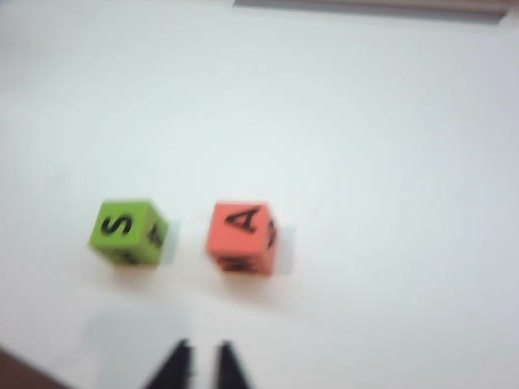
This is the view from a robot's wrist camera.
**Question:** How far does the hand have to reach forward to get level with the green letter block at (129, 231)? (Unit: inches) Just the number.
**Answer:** 10.4

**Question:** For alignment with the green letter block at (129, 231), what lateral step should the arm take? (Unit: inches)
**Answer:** 4.2 to the left

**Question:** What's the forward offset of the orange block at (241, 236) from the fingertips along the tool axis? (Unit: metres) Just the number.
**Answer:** 0.241

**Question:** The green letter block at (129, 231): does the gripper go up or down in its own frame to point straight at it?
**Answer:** down

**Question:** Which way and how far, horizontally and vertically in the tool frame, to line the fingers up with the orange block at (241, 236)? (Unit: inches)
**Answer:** 0.1 to the left, 6.2 down

